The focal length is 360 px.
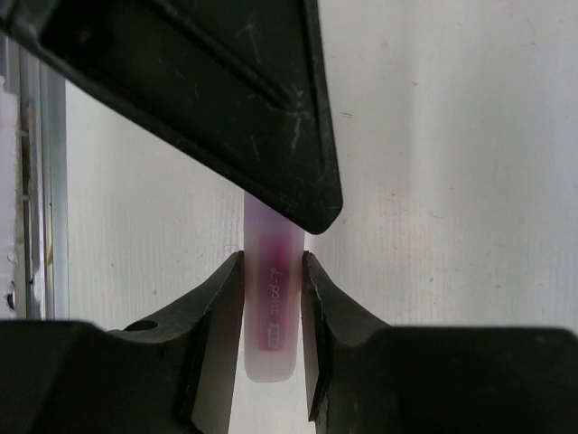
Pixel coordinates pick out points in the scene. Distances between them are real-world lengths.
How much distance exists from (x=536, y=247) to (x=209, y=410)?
207 millimetres

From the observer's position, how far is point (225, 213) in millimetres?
236

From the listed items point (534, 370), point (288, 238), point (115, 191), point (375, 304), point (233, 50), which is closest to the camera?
point (534, 370)

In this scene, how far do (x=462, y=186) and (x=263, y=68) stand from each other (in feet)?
0.551

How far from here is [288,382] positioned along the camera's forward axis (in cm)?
23.0

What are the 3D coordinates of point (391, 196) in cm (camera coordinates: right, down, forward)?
(6.3, -1.6, 21.8)

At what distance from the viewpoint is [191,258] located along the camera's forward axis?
240 mm

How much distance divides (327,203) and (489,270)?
0.517ft

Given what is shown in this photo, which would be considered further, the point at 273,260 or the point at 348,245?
the point at 348,245

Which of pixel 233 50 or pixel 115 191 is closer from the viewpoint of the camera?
pixel 233 50

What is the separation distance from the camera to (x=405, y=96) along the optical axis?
0.215 m

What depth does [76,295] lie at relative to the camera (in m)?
0.255

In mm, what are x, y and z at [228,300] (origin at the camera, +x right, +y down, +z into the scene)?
(-18, 22, 101)

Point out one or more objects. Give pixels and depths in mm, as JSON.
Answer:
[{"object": "purple tube", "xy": [272, 326], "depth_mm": 140}]

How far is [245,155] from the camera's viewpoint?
9.1 centimetres

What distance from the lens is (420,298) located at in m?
0.216

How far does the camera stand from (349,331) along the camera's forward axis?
0.234 ft
